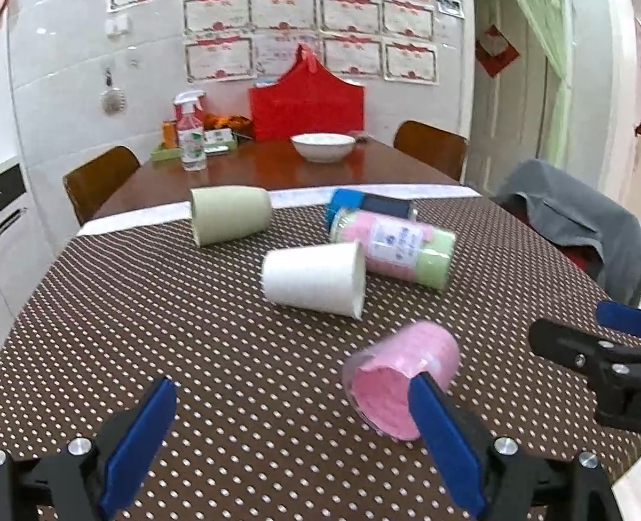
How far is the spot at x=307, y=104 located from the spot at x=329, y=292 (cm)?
99.8 cm
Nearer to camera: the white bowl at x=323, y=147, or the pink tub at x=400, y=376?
the pink tub
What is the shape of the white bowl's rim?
The rim of the white bowl is round.
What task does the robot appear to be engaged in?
Handling cups on a table
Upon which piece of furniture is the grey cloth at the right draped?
The grey cloth is draped over a chair.
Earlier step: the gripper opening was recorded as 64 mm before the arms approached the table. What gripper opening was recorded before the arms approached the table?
The recorded gripper opening was 64 mm.
